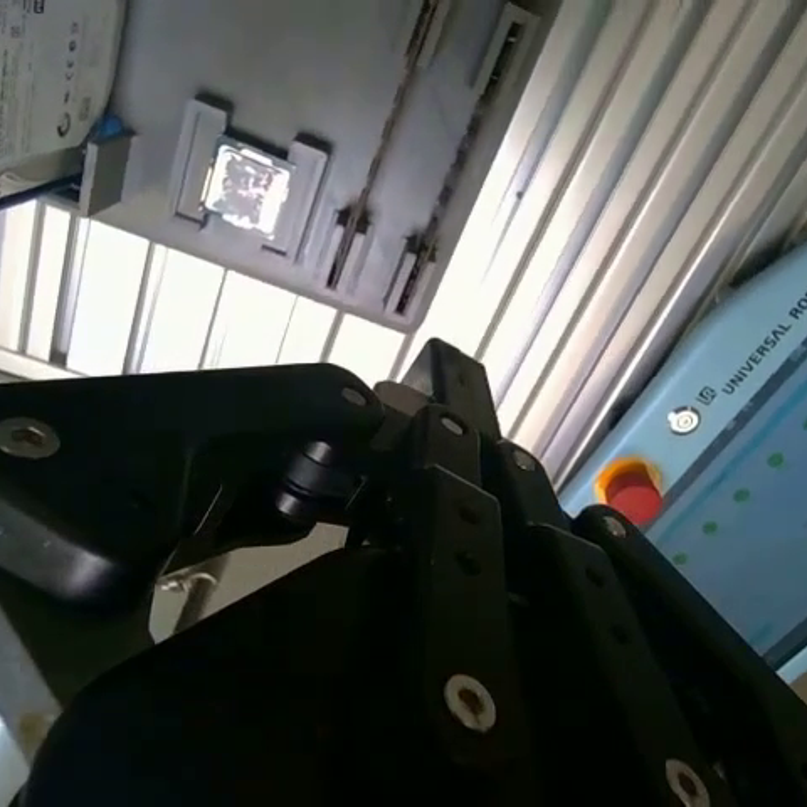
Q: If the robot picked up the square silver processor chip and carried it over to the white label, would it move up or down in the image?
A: up
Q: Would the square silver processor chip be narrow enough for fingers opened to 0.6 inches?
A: no
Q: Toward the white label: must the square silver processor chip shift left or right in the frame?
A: left
